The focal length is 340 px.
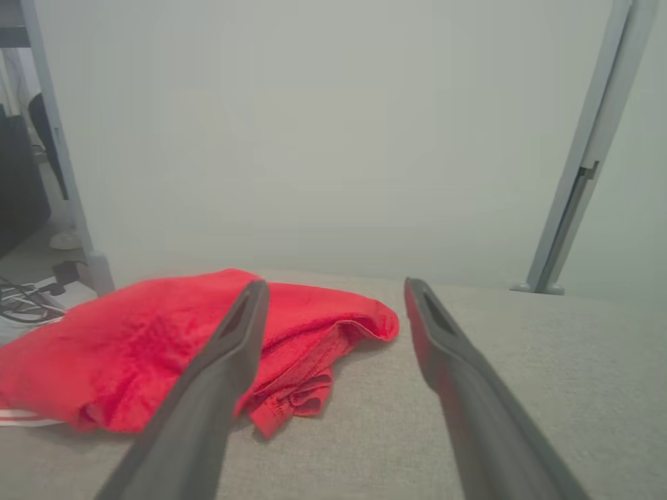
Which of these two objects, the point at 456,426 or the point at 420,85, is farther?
the point at 420,85

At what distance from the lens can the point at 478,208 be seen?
2.156ft

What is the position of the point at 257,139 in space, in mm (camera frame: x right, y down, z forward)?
(-140, -203, 635)

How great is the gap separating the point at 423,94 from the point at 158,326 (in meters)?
0.541

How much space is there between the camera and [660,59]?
52.2cm

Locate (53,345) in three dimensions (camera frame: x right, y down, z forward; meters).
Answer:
(-0.193, 0.066, 0.237)

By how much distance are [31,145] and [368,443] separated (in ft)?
6.575

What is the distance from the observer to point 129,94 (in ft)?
2.010

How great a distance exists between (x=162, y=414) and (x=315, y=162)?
24.16 inches

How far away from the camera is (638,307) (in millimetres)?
405

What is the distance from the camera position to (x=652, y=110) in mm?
556

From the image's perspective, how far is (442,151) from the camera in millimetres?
619

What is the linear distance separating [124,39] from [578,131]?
80.6 cm

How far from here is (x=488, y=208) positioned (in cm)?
65.6

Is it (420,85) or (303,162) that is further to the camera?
(303,162)

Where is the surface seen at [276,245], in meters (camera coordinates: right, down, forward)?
(-0.119, -0.008, 0.724)

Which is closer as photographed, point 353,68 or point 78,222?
point 353,68

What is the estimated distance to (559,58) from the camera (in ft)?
1.771

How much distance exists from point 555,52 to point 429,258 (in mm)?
419

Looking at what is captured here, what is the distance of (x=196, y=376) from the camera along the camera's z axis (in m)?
0.070

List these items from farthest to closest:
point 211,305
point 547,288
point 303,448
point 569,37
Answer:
point 547,288
point 569,37
point 211,305
point 303,448

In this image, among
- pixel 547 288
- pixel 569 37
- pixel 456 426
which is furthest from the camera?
pixel 547 288

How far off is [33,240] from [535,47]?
1.902 metres
